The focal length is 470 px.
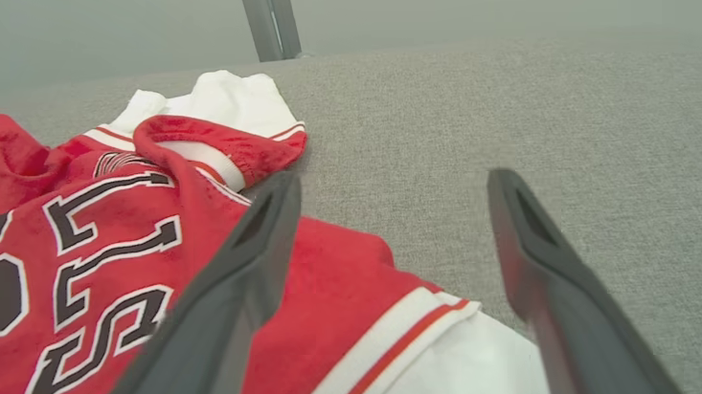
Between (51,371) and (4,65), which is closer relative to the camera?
(51,371)

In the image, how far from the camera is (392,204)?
0.258 meters

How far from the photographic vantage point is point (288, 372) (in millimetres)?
153

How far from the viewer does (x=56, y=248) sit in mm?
218

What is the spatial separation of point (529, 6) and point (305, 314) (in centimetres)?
69.4

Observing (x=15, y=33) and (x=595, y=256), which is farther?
(x=15, y=33)

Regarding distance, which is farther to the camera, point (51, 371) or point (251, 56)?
point (251, 56)

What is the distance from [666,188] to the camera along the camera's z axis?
24.2 cm

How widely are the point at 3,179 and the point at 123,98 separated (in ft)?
0.608

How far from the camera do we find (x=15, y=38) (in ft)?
2.486

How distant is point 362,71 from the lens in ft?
1.313

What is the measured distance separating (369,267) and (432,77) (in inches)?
9.40

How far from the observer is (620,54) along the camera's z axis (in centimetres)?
36.9

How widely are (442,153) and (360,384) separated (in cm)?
16.9

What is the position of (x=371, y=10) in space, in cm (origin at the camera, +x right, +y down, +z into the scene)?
(3.1, -29.6, 71.8)

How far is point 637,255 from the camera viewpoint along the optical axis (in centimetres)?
21.4

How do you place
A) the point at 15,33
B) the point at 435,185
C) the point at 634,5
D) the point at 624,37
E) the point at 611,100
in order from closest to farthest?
the point at 435,185, the point at 611,100, the point at 624,37, the point at 634,5, the point at 15,33

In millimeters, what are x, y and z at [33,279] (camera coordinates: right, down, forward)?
(-140, 36, 216)

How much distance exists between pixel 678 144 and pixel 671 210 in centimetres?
6.4

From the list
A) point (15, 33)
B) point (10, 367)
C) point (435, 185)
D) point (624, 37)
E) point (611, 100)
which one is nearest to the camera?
point (10, 367)

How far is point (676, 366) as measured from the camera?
0.177 m

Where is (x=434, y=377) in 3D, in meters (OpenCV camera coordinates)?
(0.026, 0.056, 0.152)

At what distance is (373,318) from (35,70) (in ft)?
2.864
